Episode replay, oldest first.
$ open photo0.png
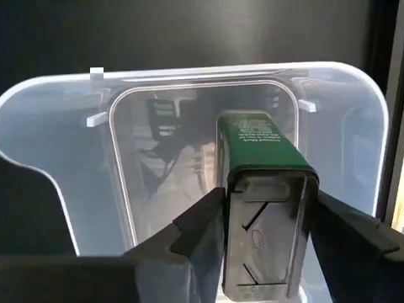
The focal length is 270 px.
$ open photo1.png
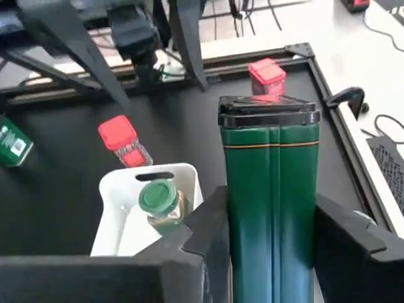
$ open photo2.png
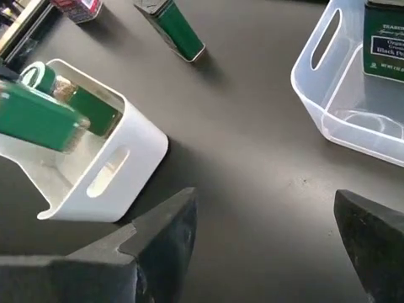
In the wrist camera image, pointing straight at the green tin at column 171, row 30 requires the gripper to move up.
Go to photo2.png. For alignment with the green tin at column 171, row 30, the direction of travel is left.
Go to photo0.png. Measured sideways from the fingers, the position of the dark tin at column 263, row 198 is 0.3 cm to the left.
